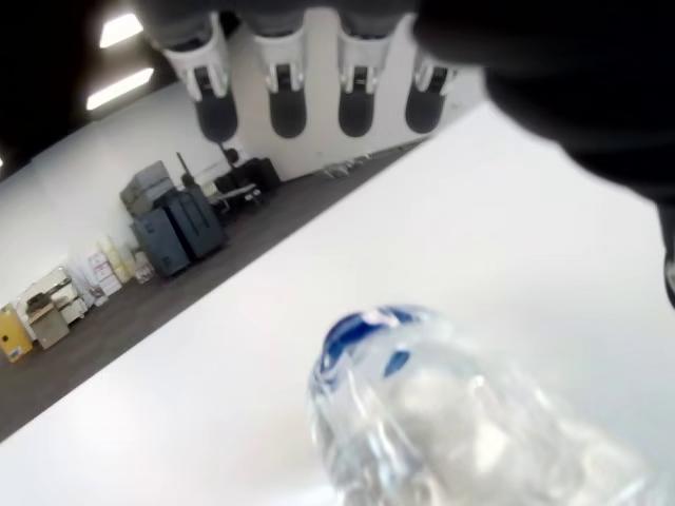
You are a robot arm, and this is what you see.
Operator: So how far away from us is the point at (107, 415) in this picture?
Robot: The camera is 31.6 centimetres from the point at (107, 415).
